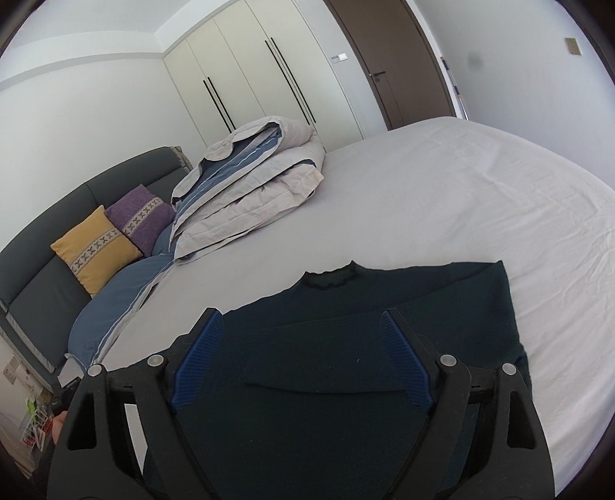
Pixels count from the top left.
Range to the dark green sweater located at 346,346 in mm? Roughly is fine. -> Roughly 259 millimetres
I need to know which is nearer the camera, pixel 132,105 or the folded duvet. -> The folded duvet
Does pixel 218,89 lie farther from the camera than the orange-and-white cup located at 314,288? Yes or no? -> Not visible
